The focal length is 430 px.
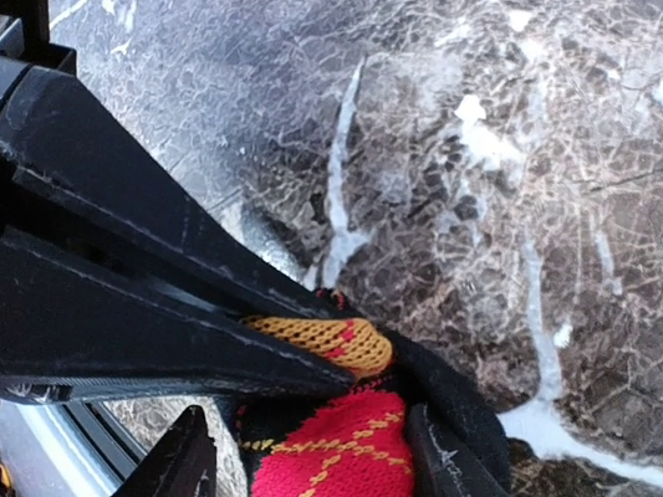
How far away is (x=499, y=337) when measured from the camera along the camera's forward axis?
9.1 centimetres

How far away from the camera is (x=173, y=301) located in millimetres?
60

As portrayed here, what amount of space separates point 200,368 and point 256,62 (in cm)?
9.7

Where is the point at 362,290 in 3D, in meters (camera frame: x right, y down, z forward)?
(0.008, 0.011, 0.109)

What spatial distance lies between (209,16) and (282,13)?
0.034m

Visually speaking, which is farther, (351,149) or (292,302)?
(351,149)

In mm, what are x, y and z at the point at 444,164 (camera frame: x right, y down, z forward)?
(26, -19, 95)

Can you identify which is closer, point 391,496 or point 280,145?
point 391,496

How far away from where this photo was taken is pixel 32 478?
31.8 cm

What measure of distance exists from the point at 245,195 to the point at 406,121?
0.179 feet

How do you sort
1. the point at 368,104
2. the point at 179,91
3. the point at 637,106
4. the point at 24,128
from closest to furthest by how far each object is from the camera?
1. the point at 24,128
2. the point at 637,106
3. the point at 368,104
4. the point at 179,91

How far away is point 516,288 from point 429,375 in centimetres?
2.7

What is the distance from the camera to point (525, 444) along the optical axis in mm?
88

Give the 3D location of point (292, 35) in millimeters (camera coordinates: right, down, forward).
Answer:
(-11, -62, 113)

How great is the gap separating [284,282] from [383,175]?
41 millimetres

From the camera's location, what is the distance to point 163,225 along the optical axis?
0.205 feet

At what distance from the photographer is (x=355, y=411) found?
0.082 metres

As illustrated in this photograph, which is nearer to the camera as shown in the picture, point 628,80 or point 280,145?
point 628,80

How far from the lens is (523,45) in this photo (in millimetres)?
81

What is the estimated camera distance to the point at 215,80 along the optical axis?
5.14 inches

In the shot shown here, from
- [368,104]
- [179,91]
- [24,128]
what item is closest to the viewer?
[24,128]

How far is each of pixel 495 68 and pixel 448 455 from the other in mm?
81

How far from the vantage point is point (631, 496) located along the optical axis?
0.241 feet
